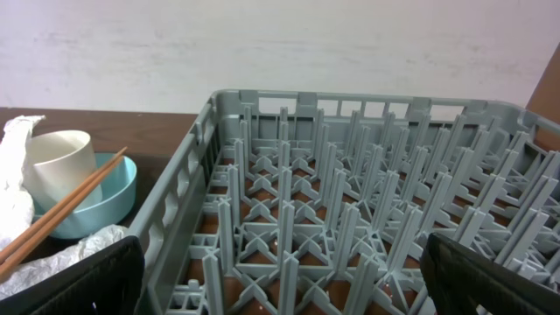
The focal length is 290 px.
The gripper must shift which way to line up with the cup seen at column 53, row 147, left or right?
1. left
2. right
1
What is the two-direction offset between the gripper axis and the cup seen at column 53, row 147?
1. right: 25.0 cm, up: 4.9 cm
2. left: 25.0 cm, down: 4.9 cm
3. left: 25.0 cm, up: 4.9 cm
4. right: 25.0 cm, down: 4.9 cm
2
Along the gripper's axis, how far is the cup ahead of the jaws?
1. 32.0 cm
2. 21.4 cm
2
